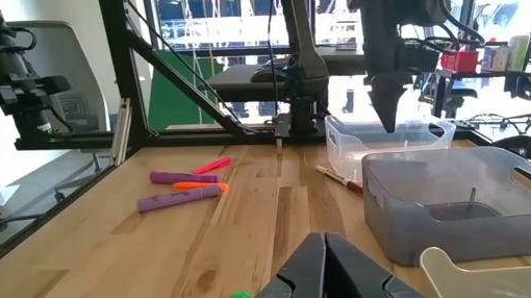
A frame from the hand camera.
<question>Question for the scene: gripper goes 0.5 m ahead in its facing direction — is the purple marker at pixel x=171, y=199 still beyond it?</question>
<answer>Nope.</answer>
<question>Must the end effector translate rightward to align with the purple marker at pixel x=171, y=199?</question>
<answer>Nope.</answer>
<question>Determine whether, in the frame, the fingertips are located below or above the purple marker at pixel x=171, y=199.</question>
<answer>Below.</answer>
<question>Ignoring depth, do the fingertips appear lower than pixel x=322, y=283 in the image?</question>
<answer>Nope.</answer>
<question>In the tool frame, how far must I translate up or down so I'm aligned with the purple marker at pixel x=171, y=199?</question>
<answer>Down by 0.133 m.</answer>
